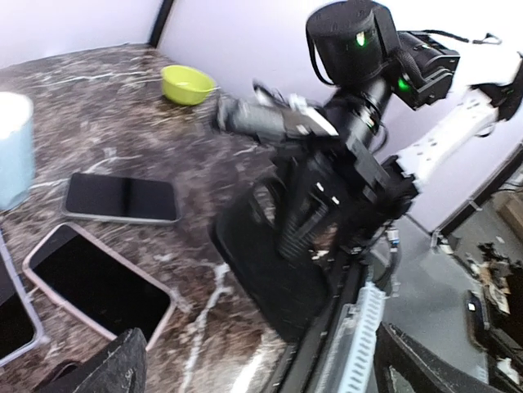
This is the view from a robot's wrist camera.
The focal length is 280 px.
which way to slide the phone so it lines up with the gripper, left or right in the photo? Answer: right
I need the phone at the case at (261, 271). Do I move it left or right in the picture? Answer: right
